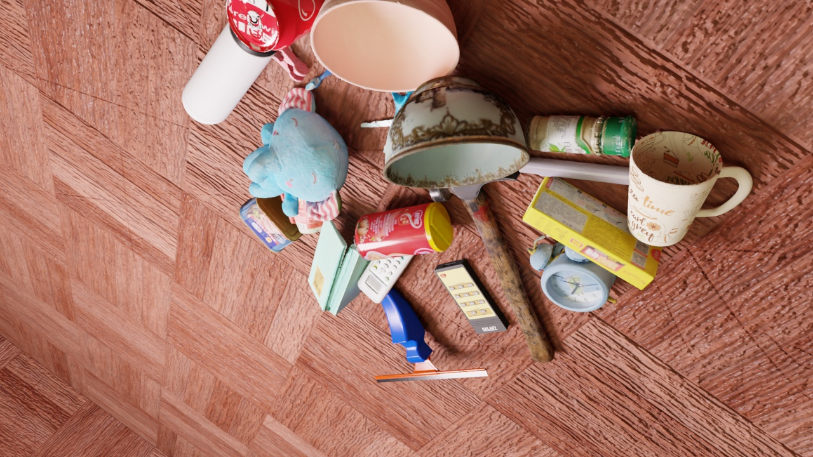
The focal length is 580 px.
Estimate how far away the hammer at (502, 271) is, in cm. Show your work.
Opposite edges: (443, 189), (552, 359)
Actual span across the line of sight ≈ 27.4 cm
Span in the image = √((552 - 443)² + (359 - 189)²) = 202 px
Distance = focal length × actual span / span in the image = 580 × 27.4 / 202 = 78.7 cm
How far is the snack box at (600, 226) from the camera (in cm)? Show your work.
Opposite edges: (533, 197), (657, 267)
Actual span across the line of sight ≈ 16.0 cm
Span in the image = √((657 - 533)² + (267 - 197)²) = 142 px
Distance = focal length × actual span / span in the image = 580 × 16.0 / 142 = 65.4 cm
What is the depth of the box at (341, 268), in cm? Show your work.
Opposite edges: (327, 221), (335, 315)
Actual span across the line of sight ≈ 14.9 cm
Span in the image = √((335 - 327)² + (315 - 221)²) = 94 px
Distance = focal length × actual span / span in the image = 580 × 14.9 / 94 = 91.9 cm
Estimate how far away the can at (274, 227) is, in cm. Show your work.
Opposite edges: (250, 198), (284, 248)
Actual span across the line of sight ≈ 9.8 cm
Span in the image = √((284 - 250)² + (248 - 198)²) = 60 px
Distance = focal length × actual span / span in the image = 580 × 9.8 / 60 = 94.7 cm
